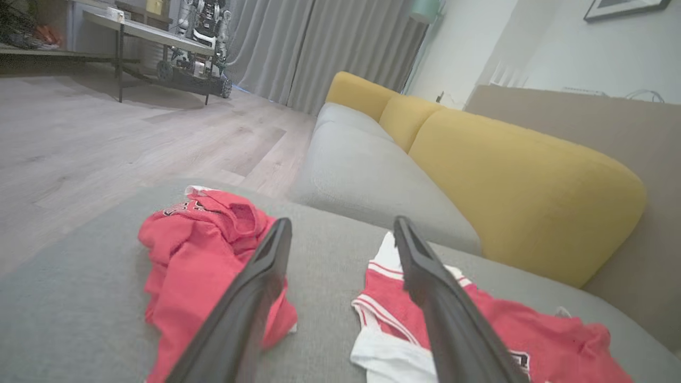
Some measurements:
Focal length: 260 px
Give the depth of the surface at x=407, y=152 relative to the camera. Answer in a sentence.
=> It's roughly 5.7ft from the lens.
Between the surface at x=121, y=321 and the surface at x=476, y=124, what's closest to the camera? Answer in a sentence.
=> It's the surface at x=121, y=321.
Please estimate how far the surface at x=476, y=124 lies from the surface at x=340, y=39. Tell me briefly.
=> About 9.5ft.
